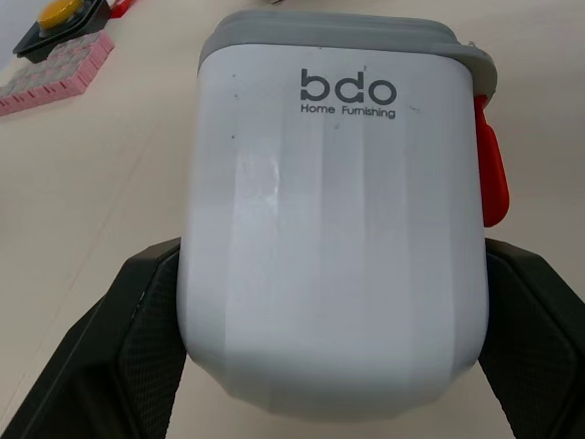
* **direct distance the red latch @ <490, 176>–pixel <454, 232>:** 0.03 m
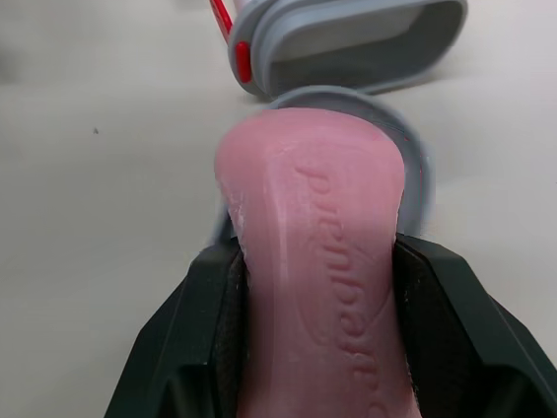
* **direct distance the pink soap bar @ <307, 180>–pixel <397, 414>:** 0.05 m
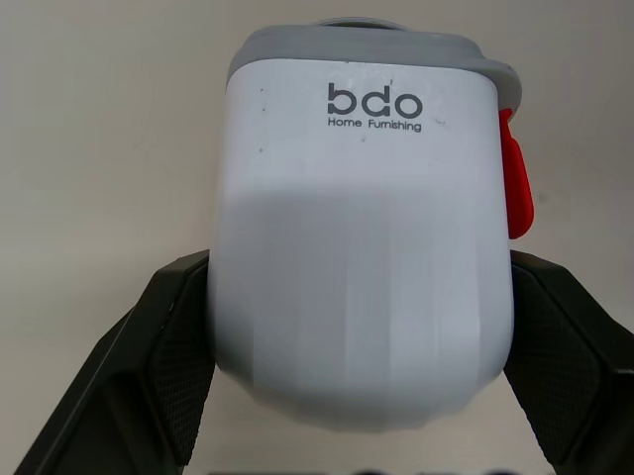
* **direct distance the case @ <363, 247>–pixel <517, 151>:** 0.05 m
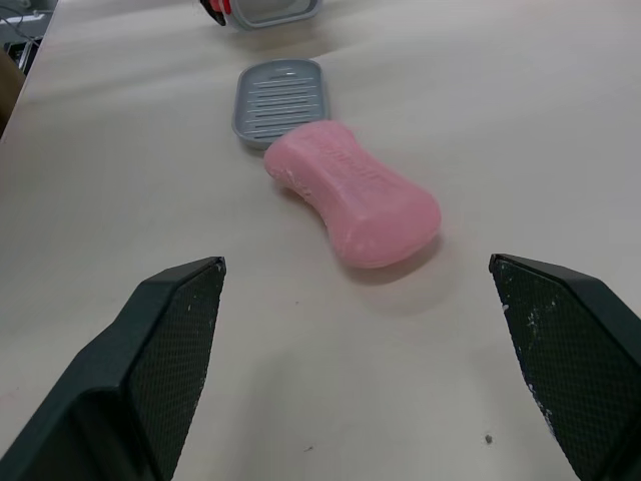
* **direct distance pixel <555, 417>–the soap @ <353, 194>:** 0.10 m
